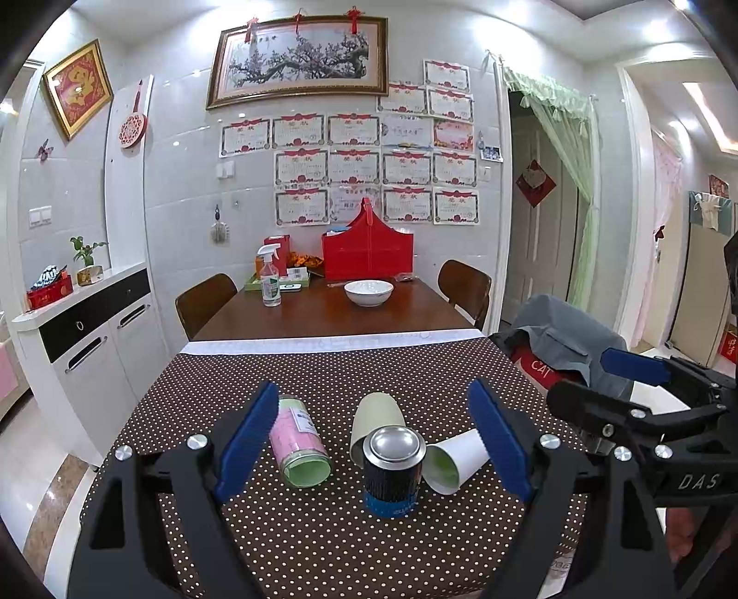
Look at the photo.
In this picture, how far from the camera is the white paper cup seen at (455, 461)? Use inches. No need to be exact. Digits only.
11

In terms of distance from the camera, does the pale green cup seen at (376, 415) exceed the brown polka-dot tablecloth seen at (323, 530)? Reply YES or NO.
YES

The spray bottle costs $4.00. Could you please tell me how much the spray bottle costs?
The spray bottle costs $4.00.

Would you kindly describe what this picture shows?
A two-jawed gripper faces a few cups and cans on a dotted tablecloth, in a tiled room with certificates and a framed picture on the wall.

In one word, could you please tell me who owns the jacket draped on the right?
Unknown

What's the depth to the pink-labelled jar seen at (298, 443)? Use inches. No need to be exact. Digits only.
12

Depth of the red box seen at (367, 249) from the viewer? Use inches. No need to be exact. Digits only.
49

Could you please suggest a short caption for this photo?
Gripper over a polka-dot table

